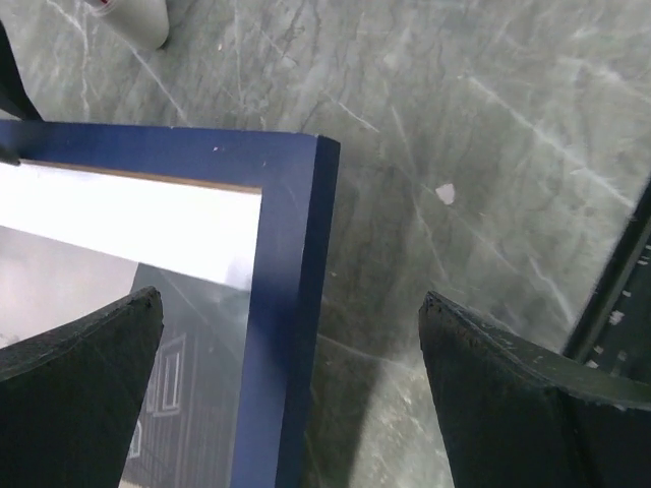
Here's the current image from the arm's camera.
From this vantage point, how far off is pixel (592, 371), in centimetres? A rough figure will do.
It's about 9 cm away.
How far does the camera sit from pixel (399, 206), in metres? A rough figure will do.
Somewhere near 0.22 m.
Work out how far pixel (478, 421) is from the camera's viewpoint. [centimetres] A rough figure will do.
Close to 10 cm.
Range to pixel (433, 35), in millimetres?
Looks like 229 mm.
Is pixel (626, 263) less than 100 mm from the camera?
no
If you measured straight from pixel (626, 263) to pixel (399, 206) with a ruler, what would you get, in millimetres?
My estimate is 98 mm.
